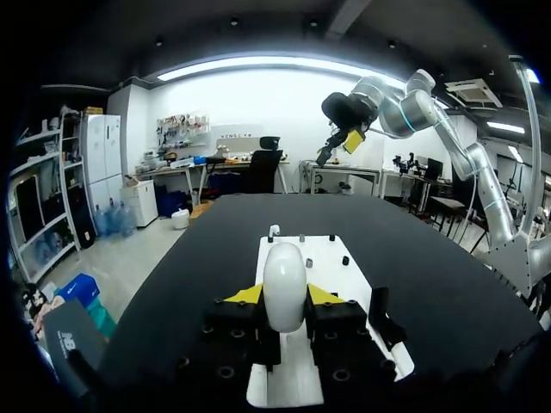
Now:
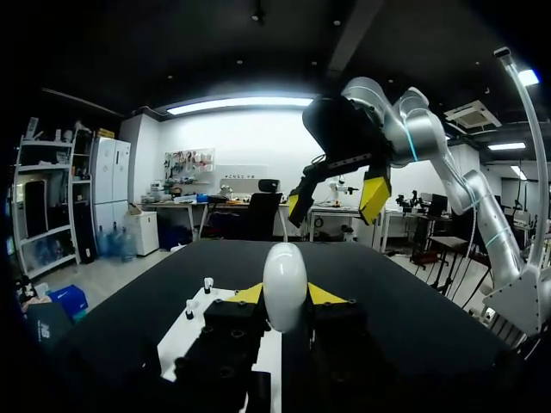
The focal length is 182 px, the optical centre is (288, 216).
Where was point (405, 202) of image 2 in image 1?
[401, 163]
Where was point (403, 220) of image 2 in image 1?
[399, 180]
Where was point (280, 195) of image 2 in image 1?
[280, 152]
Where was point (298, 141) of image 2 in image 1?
[295, 99]
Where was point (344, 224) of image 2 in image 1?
[342, 181]
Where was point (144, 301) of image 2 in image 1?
[202, 264]
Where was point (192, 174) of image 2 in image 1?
[187, 137]
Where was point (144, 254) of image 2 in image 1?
[144, 225]
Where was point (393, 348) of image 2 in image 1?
[435, 275]
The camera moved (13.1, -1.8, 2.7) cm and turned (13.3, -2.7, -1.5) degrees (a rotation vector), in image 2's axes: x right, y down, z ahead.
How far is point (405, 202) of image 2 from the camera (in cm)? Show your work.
In image 1: (401, 163)
Lens distortion: too large to triangulate
Depth by eye: about 254.2 cm
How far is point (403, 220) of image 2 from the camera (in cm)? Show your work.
In image 1: (399, 180)
Lens distortion: too large to triangulate
Depth by eye: about 314.7 cm
